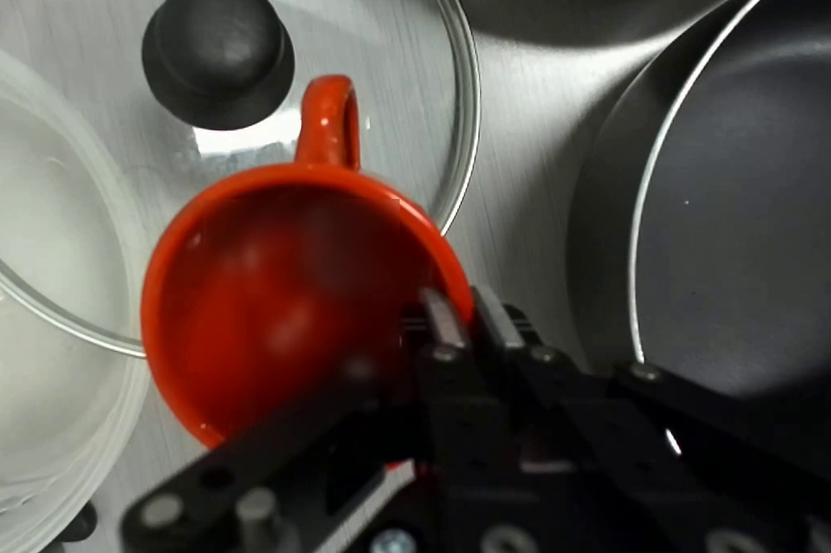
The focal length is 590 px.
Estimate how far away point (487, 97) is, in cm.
29.9
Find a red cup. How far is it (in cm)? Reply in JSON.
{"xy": [265, 294], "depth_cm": 20.9}
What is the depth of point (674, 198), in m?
0.296
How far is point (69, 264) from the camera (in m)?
0.319
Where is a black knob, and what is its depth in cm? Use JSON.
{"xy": [221, 51], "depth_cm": 23.2}
